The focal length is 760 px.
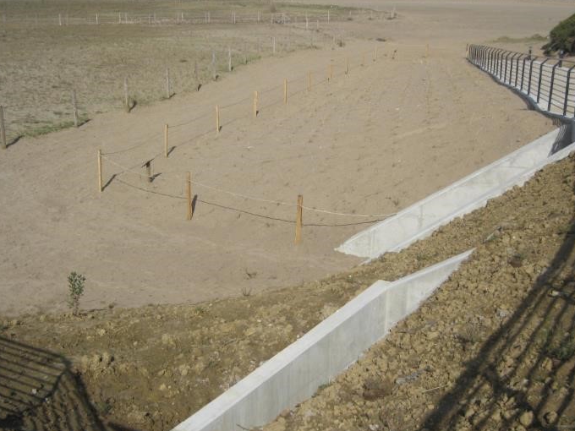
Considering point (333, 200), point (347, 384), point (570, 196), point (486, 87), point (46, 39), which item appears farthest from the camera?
point (46, 39)

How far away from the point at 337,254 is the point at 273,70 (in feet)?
78.6

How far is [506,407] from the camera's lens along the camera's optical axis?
6.05 m

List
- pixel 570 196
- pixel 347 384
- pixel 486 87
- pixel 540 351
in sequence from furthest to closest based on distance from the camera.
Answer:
1. pixel 486 87
2. pixel 570 196
3. pixel 347 384
4. pixel 540 351

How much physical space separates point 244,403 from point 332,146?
45.1 ft

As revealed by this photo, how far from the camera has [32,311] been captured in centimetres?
1242

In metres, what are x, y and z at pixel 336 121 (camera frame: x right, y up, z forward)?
(1.53, 2.92, 23.46)

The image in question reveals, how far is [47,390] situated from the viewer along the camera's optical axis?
9047 millimetres

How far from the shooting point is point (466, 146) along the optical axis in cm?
1800

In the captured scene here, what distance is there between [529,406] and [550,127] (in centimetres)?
1213

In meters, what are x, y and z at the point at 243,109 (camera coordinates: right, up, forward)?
(-1.55, 3.78, 27.05)

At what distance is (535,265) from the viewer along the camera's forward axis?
27.7ft

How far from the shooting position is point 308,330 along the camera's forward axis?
950 cm

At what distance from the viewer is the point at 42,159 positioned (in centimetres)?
2199

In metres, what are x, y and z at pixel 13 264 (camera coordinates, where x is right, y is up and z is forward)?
(-5.29, -0.94, 14.71)

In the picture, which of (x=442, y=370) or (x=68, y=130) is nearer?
(x=442, y=370)

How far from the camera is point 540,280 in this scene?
802 centimetres

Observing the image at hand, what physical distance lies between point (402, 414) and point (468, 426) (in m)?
0.89

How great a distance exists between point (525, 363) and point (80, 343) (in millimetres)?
6338

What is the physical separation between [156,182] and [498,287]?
12419 millimetres

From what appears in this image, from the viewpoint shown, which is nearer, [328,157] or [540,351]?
[540,351]

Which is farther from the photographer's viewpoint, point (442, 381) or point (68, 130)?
point (68, 130)

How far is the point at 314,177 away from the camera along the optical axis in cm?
1830
